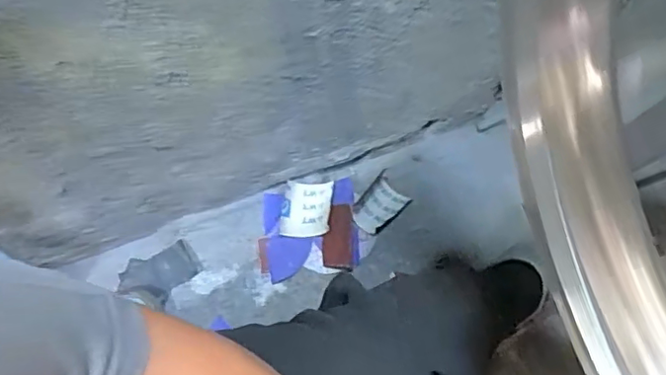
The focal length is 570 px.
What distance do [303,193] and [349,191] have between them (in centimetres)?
7.0

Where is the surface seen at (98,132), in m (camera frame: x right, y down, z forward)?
(-0.273, -0.064, 0.657)

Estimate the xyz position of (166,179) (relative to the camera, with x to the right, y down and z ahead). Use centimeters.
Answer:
(-22.6, -1.1, 76.7)

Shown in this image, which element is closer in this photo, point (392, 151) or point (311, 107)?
point (311, 107)

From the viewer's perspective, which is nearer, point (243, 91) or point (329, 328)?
point (329, 328)

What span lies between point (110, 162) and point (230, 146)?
0.152 m

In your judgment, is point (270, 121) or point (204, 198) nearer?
point (270, 121)

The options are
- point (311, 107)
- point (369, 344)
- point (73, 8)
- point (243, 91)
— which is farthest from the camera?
point (311, 107)

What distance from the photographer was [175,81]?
63.7 cm

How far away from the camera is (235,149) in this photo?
30.23 inches

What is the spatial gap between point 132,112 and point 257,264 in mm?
299

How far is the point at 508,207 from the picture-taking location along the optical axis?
0.797 m

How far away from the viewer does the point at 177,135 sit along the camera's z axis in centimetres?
70.6

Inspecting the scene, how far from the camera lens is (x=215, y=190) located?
2.710 feet

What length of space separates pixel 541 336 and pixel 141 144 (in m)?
0.555

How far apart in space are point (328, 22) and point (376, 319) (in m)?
0.398

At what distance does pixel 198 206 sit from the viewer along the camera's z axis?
84.5 cm

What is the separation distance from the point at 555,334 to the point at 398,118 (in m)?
0.366

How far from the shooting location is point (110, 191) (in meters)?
0.750

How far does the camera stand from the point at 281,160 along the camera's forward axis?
0.829 m

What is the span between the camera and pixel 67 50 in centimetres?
55.6

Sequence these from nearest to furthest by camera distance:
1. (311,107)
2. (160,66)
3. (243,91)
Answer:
1. (160,66)
2. (243,91)
3. (311,107)

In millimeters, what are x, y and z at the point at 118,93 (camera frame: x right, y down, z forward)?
(-237, -104, 624)
